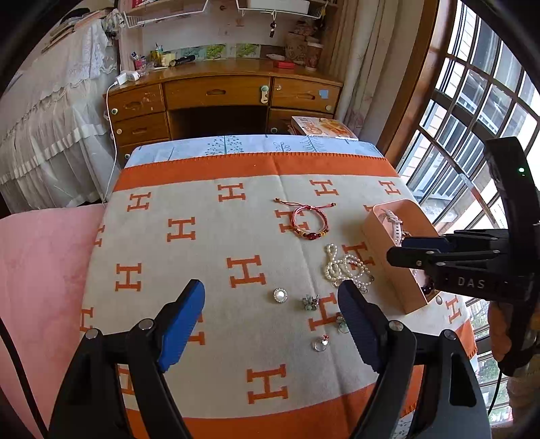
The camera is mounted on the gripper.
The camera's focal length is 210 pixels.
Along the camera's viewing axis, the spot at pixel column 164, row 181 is 35 cm out.
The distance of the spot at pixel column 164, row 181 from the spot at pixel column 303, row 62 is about 106 cm.
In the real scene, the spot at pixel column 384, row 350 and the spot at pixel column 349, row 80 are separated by 106 cm, point to point.
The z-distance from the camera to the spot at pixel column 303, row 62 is 87 cm.
